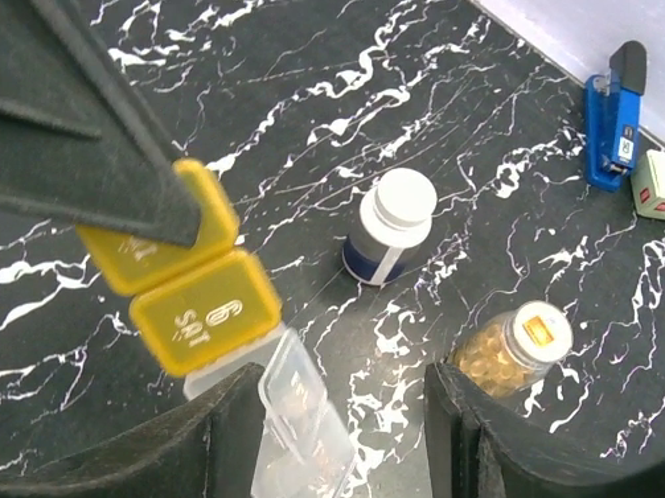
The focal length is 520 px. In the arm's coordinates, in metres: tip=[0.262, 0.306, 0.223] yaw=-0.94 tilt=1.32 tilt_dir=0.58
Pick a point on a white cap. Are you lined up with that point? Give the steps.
White cap: pixel (405, 196)
Spot straight below the gripper: (326, 402)
Gap right in the picture ≈ 0.058 m
Gap up in the picture ≈ 0.157 m
Picture right, in the arm's axes = (cos(yaw), sin(yaw)) = (cos(-0.94), sin(-0.94)) = (0.590, -0.808)
Picture up, in the arm's axes = (-sin(yaw), cos(yaw)) = (0.808, 0.590)
Move = gap right × picture right + gap up × picture up = 0.058 × (0.590, -0.808) + 0.157 × (0.808, 0.590) = (0.161, 0.046) m
New position = tip + move = (0.262, 0.306) + (0.161, 0.046) = (0.423, 0.352) m
Distance to move = √(0.161² + 0.046²) = 0.167 m
Lined up (within 0.02 m)? 0.167 ≥ 0.02, so no
